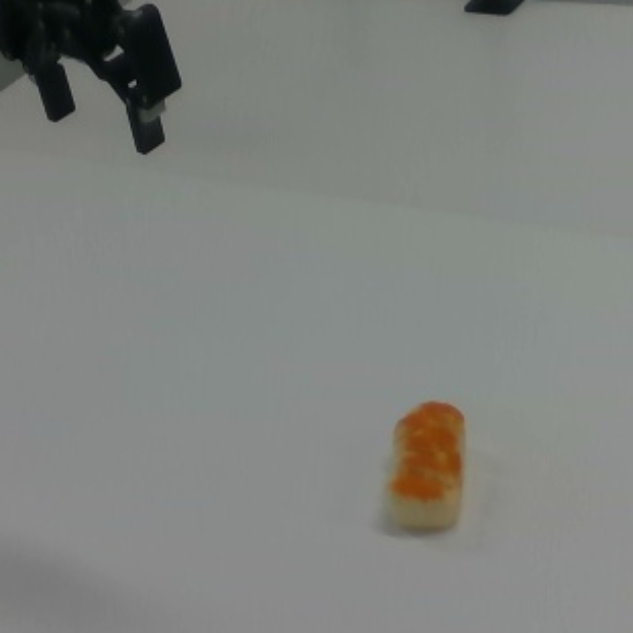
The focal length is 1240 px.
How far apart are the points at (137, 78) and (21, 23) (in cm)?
12.4
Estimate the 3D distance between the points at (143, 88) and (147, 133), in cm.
4.3
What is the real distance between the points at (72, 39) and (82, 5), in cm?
2.5
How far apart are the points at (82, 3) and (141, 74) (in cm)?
5.8
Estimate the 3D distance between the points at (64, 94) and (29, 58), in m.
0.04
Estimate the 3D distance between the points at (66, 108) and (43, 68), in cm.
3.7
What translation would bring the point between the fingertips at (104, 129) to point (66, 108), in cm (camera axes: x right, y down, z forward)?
-3.2, -1.7, 2.4
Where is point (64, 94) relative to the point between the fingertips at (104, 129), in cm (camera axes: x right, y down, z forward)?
-3.2, -2.7, 1.9
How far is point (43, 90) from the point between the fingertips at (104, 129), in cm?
5.1
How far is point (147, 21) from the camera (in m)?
0.77
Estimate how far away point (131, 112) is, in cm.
80.8
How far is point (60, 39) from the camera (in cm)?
81.3
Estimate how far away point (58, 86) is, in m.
0.87
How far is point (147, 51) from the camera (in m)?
0.77
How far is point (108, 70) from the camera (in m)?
0.79
